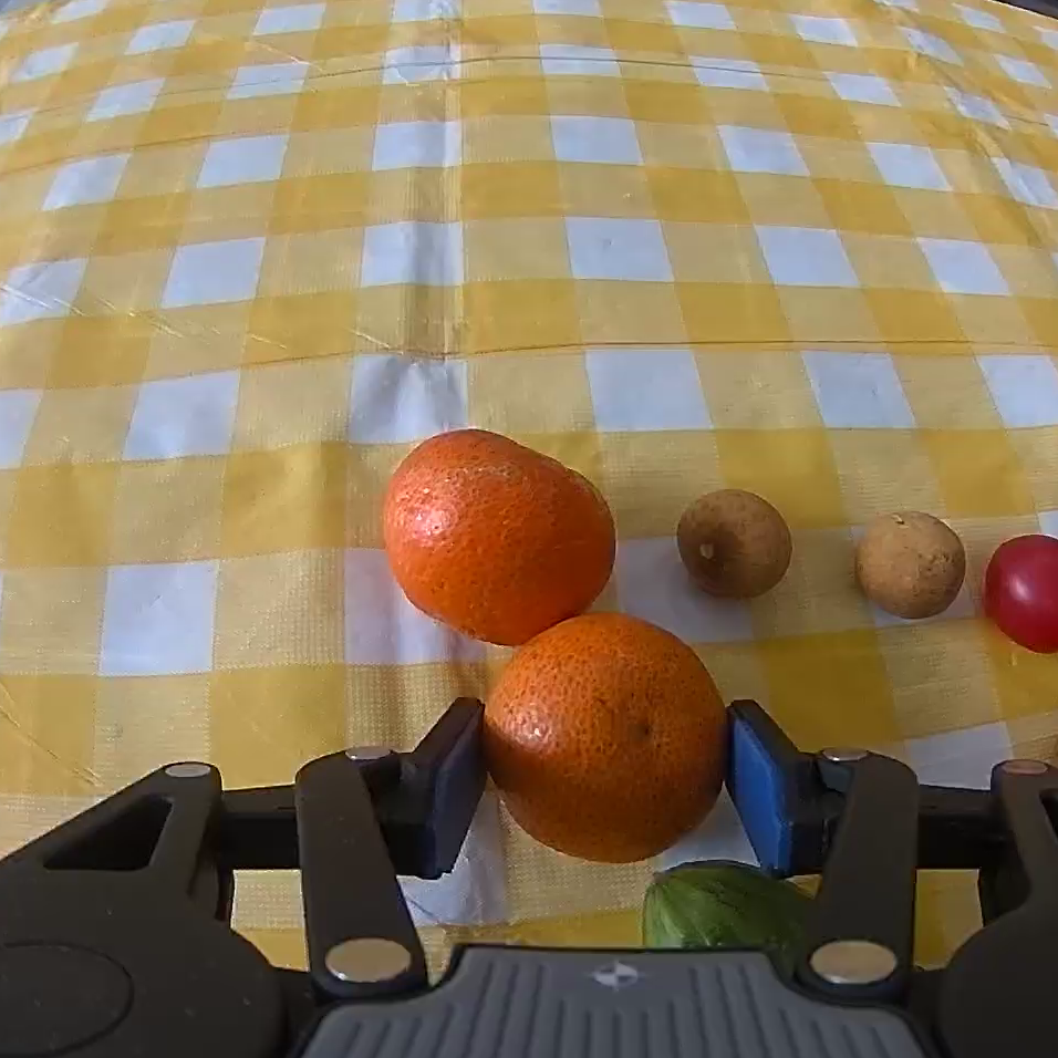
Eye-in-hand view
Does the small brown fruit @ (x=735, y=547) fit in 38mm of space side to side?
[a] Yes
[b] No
[a]
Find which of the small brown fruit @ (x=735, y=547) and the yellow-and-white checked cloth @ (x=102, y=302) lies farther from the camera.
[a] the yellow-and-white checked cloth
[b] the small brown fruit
[a]
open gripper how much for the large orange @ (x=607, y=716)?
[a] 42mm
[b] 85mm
[a]
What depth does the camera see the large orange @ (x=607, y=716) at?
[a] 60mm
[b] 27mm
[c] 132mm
[c]
